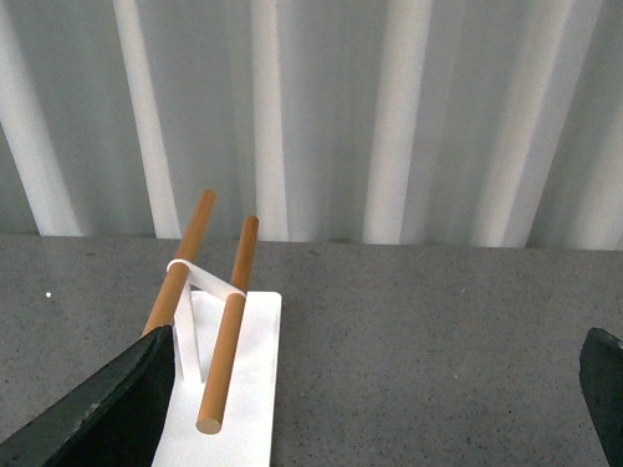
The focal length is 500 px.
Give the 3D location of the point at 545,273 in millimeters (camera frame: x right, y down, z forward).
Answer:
(302, 52, 628)

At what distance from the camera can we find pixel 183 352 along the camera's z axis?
16.76 inches

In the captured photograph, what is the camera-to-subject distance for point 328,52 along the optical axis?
561mm

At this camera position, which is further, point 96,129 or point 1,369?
point 96,129

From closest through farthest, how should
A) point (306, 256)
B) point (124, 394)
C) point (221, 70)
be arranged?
point (124, 394) → point (221, 70) → point (306, 256)

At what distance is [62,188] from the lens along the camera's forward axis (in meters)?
0.64

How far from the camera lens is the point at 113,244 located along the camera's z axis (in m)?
0.67

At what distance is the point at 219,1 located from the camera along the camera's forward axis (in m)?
0.55

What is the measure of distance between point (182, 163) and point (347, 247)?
24.0 cm

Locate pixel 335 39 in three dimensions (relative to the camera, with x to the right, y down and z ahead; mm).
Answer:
(27, -217, 556)

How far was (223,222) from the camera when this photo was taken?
70.6 cm

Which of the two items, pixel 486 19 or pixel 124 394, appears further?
pixel 486 19

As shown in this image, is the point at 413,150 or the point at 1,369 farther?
the point at 413,150

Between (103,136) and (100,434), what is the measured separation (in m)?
0.63

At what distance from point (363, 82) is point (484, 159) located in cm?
18.5

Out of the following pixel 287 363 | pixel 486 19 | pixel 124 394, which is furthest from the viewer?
pixel 486 19

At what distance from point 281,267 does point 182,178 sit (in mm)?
168

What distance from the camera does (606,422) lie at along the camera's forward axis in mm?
89

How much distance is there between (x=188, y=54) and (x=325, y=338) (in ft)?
1.15

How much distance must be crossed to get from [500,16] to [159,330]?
1.842 ft

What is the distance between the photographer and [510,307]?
0.56 metres

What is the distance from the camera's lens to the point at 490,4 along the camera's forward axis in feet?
1.74

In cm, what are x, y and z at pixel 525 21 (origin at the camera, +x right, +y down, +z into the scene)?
(23.2, -23.0, 53.1)
